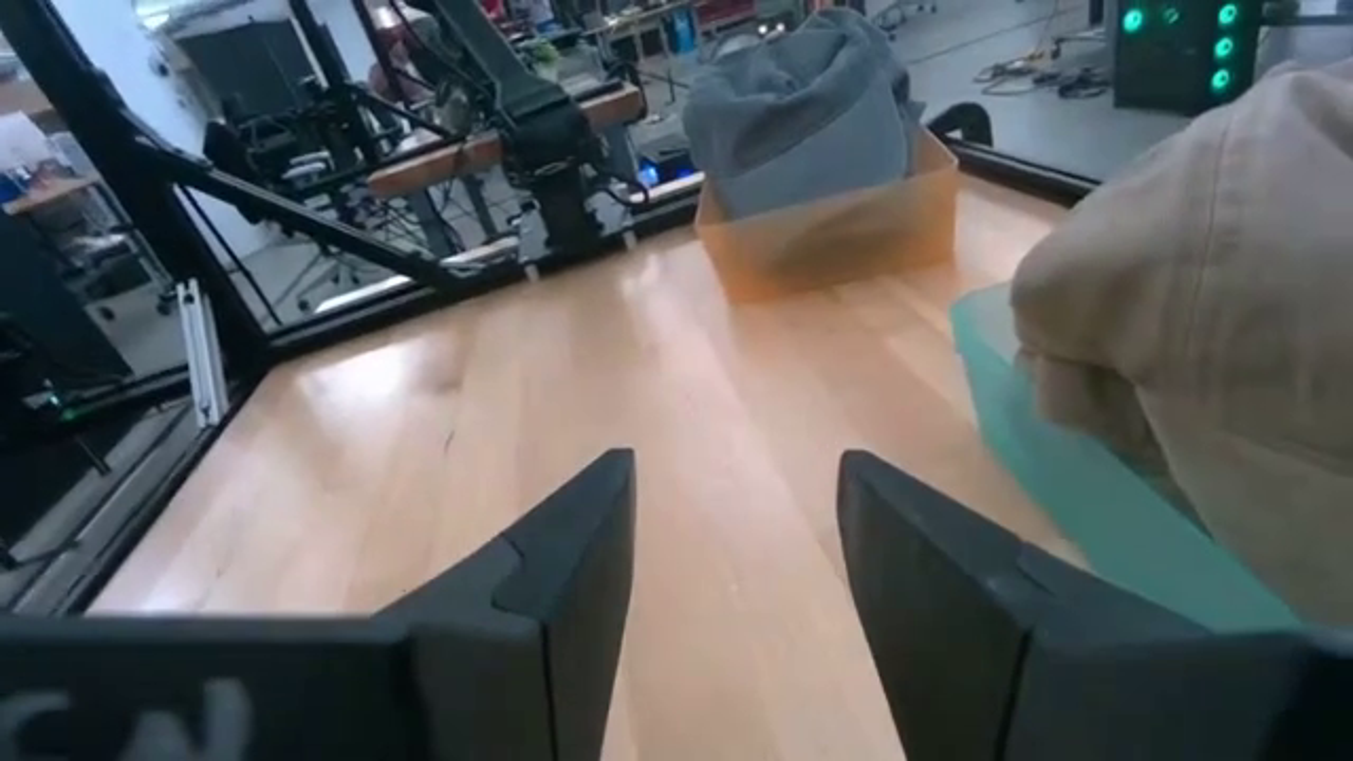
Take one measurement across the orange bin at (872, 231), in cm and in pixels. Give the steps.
Physical size ~ 18.0 cm
Edge pixels: (706, 251), (956, 189)
Apparent size = sqrt((956 - 706)**2 + (251 - 189)**2) = 258 px
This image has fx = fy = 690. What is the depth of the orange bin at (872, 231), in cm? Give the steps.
Distance from the camera = focal length * physical size / apparent size = 690 * 18.0 / 258 = 48.1 cm
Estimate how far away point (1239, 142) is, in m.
0.168
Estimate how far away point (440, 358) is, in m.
0.632
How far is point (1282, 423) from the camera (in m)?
0.166
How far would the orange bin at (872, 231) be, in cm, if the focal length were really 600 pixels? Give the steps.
Distance from the camera = focal length * physical size / apparent size = 600 * 18.0 / 258 = 41.9 cm
